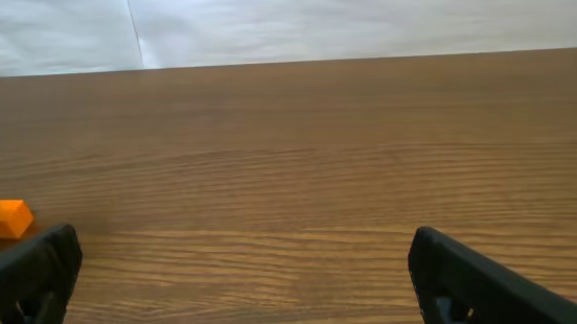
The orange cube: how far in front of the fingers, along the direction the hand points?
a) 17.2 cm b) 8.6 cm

a

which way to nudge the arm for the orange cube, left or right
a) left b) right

a

